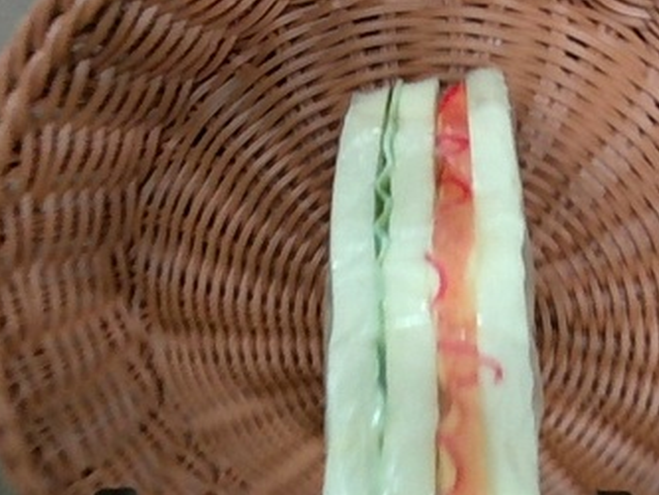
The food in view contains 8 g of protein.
[request] How far off is the spot at pixel column 438, row 96 from whoever took this picture in mm? No need to be exact. Use a full sentence.
[reply] The range from the camera to the spot at pixel column 438, row 96 is 211 millimetres.
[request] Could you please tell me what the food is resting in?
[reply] A brown woven basket
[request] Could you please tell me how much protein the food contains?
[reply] The food contains 8 g of protein.
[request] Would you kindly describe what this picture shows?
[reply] A layered sandwich with white bread and green and reddish-orange fillings lies in a brown woven basket.
[request] Camera-wise, the white sandwich at column 434, row 387 or the spot at pixel column 135, row 42, which is closer? Use a full sentence.
[reply] Of the white sandwich at column 434, row 387 and the spot at pixel column 135, row 42, nearest the camera position is the white sandwich at column 434, row 387.
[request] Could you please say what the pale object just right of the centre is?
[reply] A layered sandwich
